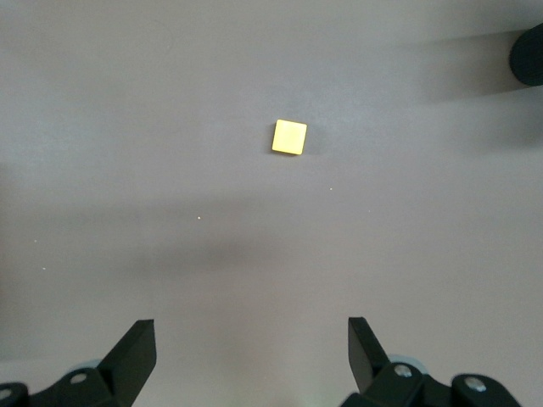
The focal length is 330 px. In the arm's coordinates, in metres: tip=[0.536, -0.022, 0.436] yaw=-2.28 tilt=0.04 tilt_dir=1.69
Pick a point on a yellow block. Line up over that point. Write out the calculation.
Yellow block: pixel (289, 137)
Spot straight below the gripper: (271, 202)
Offset right in the picture ≈ 0.033 m
Offset up in the picture ≈ 0.114 m
Picture right, in the arm's axes = (cos(yaw), sin(yaw)) = (cos(-2.28), sin(-2.28)) = (-0.651, -0.759)
Picture up, in the arm's axes = (-sin(yaw), cos(yaw)) = (0.759, -0.651)
Move = offset right × picture right + offset up × picture up = 0.033 × (-0.651, -0.759) + 0.114 × (0.759, -0.651) = (0.065, -0.099) m
New position = tip + move = (0.536, -0.022) + (0.065, -0.099) = (0.601, -0.121) m
Length of the move = √(0.065² + (-0.099)²) = 0.118 m
Lined up before moving (within 0.02 m)? 0.118 ≥ 0.02, so no
